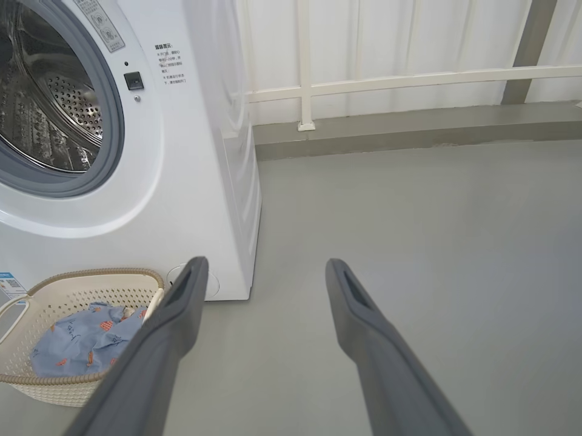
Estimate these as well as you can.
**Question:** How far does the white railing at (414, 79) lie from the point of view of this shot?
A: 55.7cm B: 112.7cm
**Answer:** B

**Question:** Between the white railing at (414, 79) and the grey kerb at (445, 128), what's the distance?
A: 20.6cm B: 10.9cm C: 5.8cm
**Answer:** A

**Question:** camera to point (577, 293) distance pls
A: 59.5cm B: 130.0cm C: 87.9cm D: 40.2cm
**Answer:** A

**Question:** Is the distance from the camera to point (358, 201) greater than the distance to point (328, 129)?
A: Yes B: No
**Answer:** B

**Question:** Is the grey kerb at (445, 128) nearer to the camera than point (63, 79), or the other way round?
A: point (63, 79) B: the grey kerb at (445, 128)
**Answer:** A

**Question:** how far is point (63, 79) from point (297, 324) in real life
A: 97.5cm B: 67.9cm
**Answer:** B

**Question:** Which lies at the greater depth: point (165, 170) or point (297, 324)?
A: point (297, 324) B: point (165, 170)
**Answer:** A

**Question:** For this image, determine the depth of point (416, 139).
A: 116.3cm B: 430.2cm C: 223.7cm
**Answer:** A

